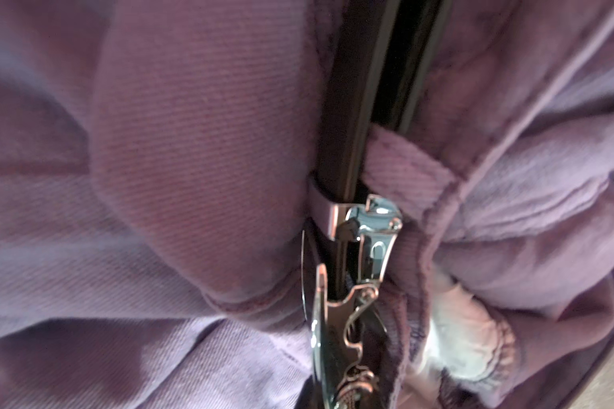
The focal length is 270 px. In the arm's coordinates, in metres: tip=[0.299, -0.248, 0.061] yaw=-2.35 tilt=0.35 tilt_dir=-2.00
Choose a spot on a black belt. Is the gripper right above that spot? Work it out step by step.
Black belt: pixel (337, 246)
Where the gripper would land: (339, 387)
Offset right in the image ≈ -0.001 m
Offset up in the image ≈ 0.051 m
Image right, in the arm's axes = (cos(yaw), sin(yaw)) = (cos(-2.35), sin(-2.35)) = (-0.703, -0.711)
Image up, in the arm's axes = (-sin(yaw), cos(yaw)) = (0.711, -0.703)
Move = offset right * image right + offset up * image up = -0.001 * (-0.703, -0.711) + 0.051 * (0.711, -0.703) = (0.037, -0.035) m
Goal = tip + move = (0.299, -0.248) + (0.037, -0.035) = (0.336, -0.283) m
Distance to move = sqrt(0.037^2 + (-0.035)^2) = 0.051 m
Lined up (within 0.02 m)? 0.051 >= 0.02, so no
